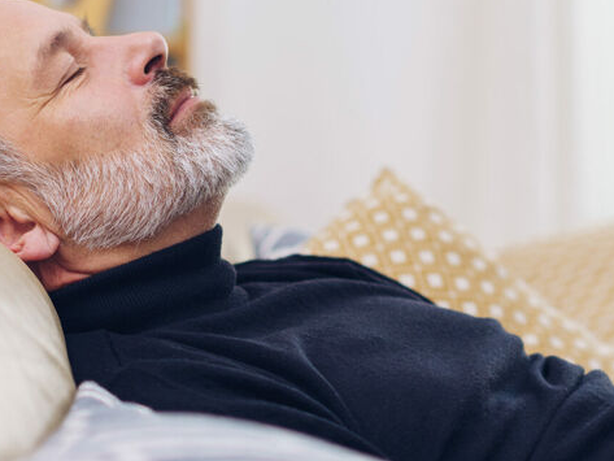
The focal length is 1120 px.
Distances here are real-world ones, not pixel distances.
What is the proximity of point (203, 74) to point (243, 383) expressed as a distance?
2.17 metres

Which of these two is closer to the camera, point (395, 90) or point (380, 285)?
point (380, 285)

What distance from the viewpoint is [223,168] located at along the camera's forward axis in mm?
1211

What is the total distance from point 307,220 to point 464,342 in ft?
6.42

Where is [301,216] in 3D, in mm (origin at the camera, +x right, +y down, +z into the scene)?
(-13, -38, 2997)

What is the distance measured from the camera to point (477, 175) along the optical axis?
296 cm

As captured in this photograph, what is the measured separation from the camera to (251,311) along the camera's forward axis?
1021mm

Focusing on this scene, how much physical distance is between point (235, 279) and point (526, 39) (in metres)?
1.96

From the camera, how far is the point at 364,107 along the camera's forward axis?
118 inches

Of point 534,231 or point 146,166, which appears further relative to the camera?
point 534,231

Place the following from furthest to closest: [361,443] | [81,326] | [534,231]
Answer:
[534,231]
[81,326]
[361,443]

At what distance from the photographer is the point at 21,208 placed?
1140 mm

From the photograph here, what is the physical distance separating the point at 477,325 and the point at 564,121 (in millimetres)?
1917

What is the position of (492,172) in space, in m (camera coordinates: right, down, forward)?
(0.49, -0.15, 2.94)

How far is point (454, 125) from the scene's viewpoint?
9.77 ft

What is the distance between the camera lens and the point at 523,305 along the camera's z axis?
4.44ft

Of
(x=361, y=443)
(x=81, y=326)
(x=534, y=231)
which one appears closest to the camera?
(x=361, y=443)

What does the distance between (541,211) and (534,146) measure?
0.17m

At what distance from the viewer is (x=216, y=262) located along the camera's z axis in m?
1.11

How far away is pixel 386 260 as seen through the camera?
1325mm

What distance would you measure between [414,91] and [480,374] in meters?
2.08

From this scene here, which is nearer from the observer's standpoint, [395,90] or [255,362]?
[255,362]

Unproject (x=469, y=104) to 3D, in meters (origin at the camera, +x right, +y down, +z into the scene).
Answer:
(0.43, -0.34, 2.98)
